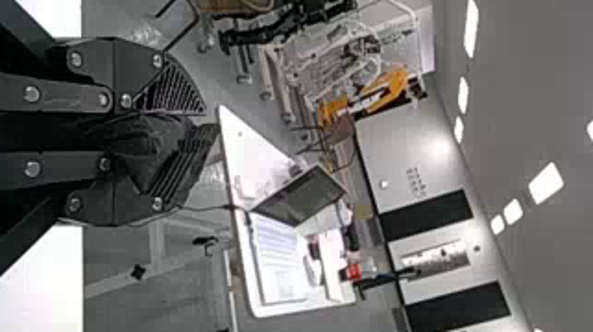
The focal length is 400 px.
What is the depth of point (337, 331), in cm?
410.7
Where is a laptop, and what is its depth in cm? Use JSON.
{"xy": [313, 190], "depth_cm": 123.2}
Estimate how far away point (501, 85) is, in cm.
545.8
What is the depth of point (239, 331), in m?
2.22
